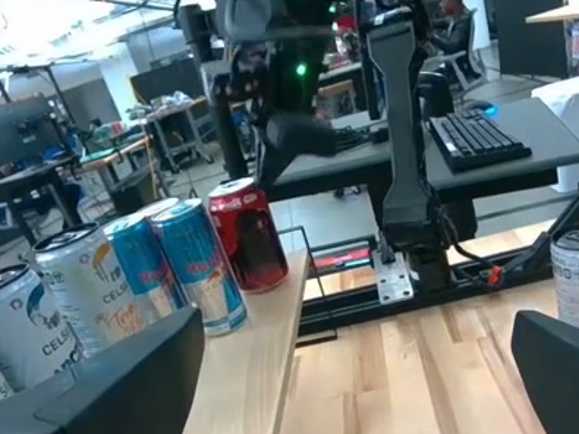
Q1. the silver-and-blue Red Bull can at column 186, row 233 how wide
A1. about 48 mm

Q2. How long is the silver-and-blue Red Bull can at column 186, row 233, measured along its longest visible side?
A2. about 136 mm

